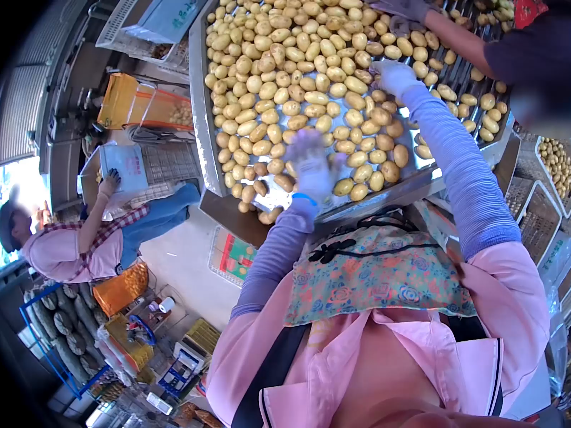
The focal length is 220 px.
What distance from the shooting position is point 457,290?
18.1cm

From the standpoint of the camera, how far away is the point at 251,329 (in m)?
0.23

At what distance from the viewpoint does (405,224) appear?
0.41 metres

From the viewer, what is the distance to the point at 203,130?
21.83 inches

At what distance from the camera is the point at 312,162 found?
1.555 feet

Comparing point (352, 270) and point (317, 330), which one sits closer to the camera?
point (317, 330)

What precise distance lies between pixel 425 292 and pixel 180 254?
2126mm

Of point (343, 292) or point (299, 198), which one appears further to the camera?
point (299, 198)

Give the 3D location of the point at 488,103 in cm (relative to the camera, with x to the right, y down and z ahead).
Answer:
(50.7, -29.3, 31.8)

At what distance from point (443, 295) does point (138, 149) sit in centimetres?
140.2

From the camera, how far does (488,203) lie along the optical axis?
0.19 meters

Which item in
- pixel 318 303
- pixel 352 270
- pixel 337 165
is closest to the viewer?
pixel 318 303

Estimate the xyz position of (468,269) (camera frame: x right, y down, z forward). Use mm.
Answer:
(220, 70, 190)

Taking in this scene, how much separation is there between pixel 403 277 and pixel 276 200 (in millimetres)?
438

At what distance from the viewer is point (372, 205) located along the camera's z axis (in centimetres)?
47.4

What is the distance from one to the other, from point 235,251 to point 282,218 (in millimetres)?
702

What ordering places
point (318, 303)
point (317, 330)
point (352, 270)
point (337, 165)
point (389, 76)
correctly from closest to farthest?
point (317, 330) < point (318, 303) < point (352, 270) < point (389, 76) < point (337, 165)

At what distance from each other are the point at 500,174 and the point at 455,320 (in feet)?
2.87

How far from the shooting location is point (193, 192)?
1663 mm

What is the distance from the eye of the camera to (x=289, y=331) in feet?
0.73

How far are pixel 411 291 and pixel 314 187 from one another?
1.015ft

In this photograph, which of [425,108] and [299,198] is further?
[299,198]

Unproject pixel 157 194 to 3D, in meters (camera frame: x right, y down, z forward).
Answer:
(-1.039, -0.156, 1.547)
